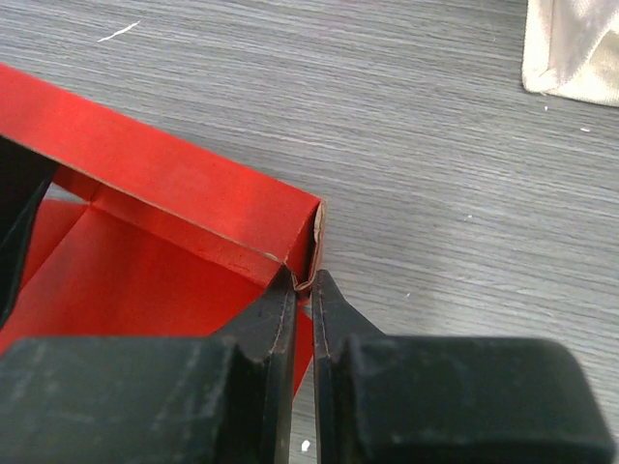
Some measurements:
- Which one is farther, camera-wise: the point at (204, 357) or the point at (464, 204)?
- The point at (464, 204)
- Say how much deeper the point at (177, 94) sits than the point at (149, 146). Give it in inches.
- Approx. 3.6 inches
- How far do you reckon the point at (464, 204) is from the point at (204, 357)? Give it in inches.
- Approx. 6.9 inches
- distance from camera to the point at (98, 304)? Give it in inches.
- Approx. 6.7 inches
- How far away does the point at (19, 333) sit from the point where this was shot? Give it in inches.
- Approx. 6.6 inches
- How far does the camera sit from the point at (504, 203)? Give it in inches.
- Approx. 7.3 inches
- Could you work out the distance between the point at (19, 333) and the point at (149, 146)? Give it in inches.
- Approx. 4.8 inches
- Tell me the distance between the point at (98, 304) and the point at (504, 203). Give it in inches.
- Approx. 7.8 inches
